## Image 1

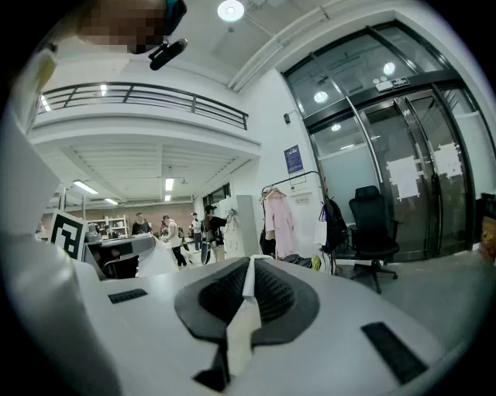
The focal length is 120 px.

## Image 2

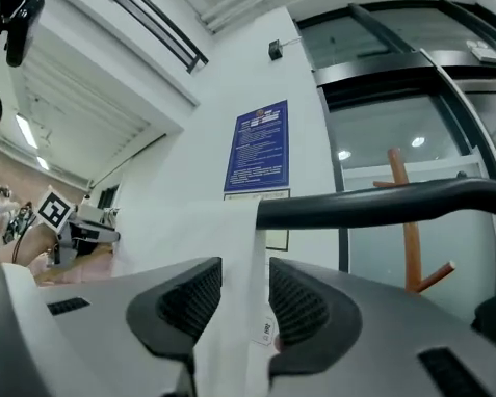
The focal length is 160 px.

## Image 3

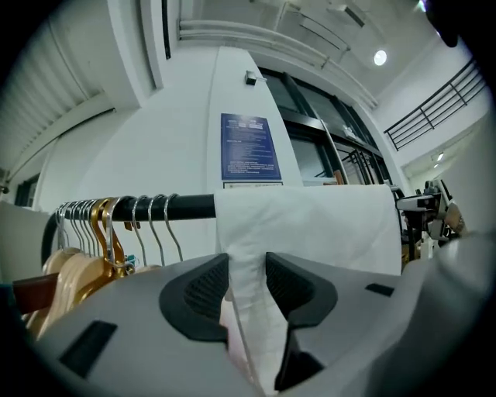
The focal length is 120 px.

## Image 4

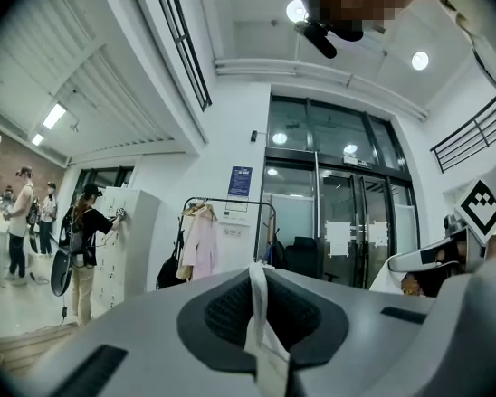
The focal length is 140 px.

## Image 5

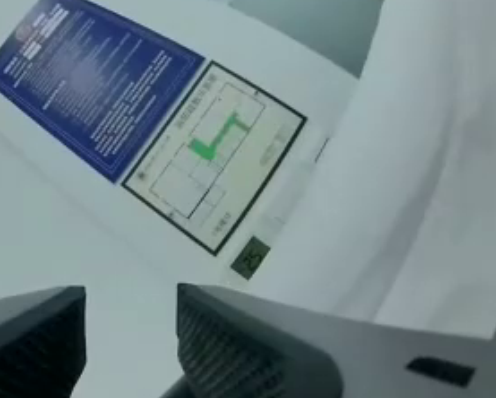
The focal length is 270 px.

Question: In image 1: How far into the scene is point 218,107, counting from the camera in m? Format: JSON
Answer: {"result_m": 2.28}

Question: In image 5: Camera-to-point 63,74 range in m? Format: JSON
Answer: {"result_m": 0.42}

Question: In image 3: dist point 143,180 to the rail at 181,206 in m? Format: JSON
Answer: {"result_m": 0.54}

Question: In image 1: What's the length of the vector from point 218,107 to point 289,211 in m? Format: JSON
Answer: {"result_m": 2.80}

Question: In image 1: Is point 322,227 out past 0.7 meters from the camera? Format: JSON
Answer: {"result": true}

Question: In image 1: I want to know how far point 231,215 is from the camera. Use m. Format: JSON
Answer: {"result_m": 2.63}

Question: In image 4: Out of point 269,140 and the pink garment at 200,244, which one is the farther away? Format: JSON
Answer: {"result": "point 269,140"}

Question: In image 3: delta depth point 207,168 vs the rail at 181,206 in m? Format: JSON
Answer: {"result_m": 0.40}

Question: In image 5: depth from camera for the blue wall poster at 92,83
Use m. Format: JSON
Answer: {"result_m": 0.43}

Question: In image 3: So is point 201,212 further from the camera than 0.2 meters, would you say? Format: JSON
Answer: {"result": false}

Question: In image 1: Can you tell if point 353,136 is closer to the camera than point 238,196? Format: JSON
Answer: {"result": true}

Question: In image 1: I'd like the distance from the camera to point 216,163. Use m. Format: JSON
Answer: {"result_m": 3.25}

